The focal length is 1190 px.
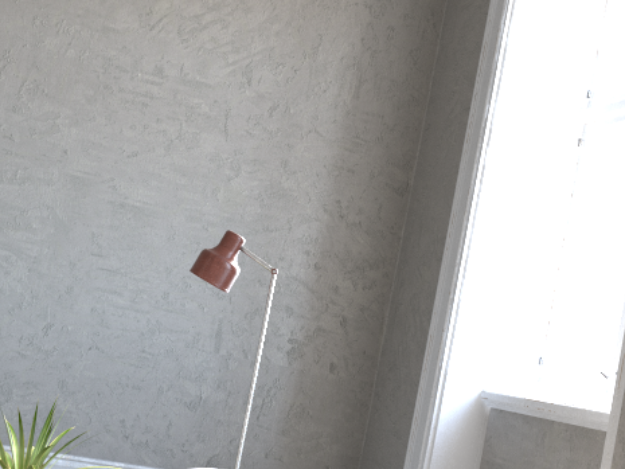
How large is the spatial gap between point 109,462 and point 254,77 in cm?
186

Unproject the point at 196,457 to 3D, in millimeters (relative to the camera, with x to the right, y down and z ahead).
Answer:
(-523, 1013, 5401)

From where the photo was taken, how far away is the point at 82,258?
531cm

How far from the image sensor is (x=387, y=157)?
5723 mm

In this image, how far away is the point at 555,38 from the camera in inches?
198

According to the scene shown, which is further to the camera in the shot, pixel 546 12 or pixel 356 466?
pixel 356 466

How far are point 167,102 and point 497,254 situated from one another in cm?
166

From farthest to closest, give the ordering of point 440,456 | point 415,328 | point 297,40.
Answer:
point 297,40
point 415,328
point 440,456

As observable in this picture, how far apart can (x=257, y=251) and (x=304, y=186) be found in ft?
1.26

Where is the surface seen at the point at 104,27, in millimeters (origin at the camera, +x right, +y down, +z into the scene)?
(-914, -909, 5391)

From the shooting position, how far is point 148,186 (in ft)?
17.7

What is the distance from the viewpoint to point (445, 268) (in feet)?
16.5

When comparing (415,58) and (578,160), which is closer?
(578,160)

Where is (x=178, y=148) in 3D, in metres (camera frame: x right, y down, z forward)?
(-0.60, -0.38, 5.45)

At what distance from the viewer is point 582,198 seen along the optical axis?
16.2 feet

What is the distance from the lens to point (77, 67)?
5351 millimetres

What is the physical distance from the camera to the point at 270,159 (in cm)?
556

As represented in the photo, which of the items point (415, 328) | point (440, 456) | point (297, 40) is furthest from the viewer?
point (297, 40)

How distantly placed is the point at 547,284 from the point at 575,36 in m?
1.06

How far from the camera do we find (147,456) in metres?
5.34

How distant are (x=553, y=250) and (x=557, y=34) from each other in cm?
92

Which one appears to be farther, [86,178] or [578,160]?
[86,178]

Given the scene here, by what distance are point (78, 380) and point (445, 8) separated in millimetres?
2481
